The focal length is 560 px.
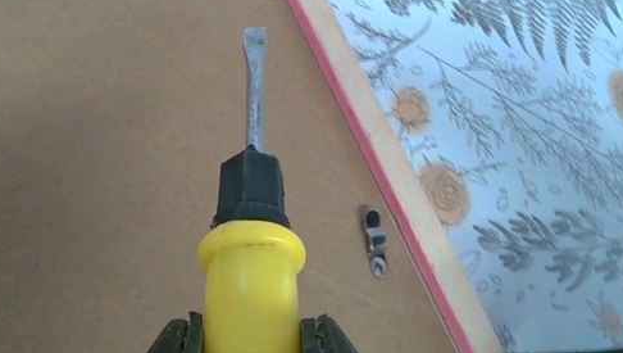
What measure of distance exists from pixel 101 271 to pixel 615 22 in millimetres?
350

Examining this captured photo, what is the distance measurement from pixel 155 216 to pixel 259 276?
9.1 centimetres

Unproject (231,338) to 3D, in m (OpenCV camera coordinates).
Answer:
(-0.012, 0.024, 0.082)

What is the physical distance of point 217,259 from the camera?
0.09 metres

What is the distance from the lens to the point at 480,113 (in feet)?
0.89

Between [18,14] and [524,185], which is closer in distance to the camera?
[18,14]

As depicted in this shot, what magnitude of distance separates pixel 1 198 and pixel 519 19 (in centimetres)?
27.6

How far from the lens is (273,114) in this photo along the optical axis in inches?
8.10

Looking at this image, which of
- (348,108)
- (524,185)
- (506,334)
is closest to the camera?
(348,108)

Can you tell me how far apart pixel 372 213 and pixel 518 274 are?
82 millimetres

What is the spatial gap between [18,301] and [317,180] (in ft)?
0.35

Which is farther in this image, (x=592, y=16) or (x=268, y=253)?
(x=592, y=16)

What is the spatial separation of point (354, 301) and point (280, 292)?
0.379 ft

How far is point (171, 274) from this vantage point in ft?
0.55

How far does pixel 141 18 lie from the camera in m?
0.19

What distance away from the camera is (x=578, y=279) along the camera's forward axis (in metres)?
0.27

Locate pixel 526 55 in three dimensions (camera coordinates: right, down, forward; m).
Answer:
(0.112, -0.064, 0.307)

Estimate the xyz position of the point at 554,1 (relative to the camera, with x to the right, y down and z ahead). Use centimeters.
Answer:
(14.1, -10.2, 33.9)

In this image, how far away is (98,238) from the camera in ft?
0.52

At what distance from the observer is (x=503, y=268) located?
0.25 m

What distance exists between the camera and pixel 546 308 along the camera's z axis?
0.840 ft

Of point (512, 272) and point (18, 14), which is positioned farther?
point (512, 272)

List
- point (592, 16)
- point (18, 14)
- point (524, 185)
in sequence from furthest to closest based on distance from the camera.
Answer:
1. point (592, 16)
2. point (524, 185)
3. point (18, 14)
